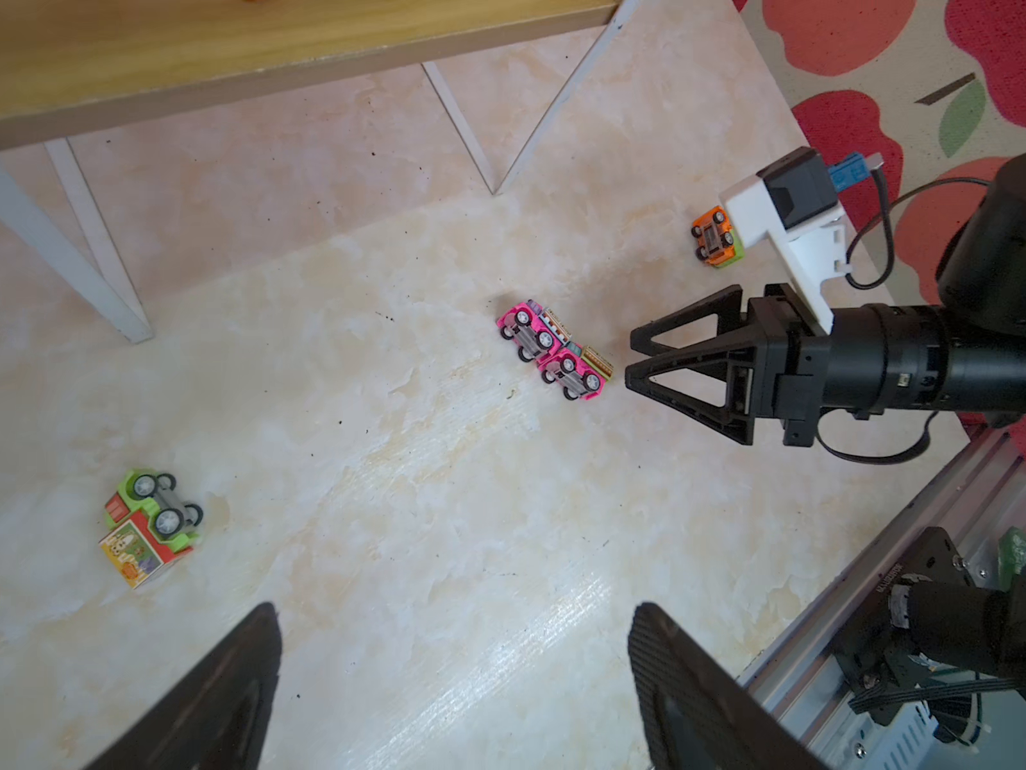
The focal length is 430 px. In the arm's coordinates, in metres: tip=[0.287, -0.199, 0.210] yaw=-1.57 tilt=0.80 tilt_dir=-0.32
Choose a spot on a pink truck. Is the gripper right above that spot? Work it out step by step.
Pink truck: at (529, 325)
Spot straight below the gripper: (364, 549)
Offset right in the image ≈ 0.110 m
Offset up in the image ≈ 0.146 m
Image right, in the arm's axes = (cos(yaw), sin(yaw)) = (cos(-1.57), sin(-1.57)) = (0.001, -1.000)
Image up, in the arm's axes = (-sin(yaw), cos(yaw)) = (1.000, 0.001)
Move = offset right * image right + offset up * image up = 0.110 * (0.001, -1.000) + 0.146 * (1.000, 0.001) = (0.146, -0.110) m
Target = tip + move = (0.287, -0.199) + (0.146, -0.110) = (0.433, -0.309) m
Length of the move = sqrt(0.146^2 + (-0.110)^2) = 0.183 m
Lined up (within 0.02 m)? 0.183 >= 0.02, so no
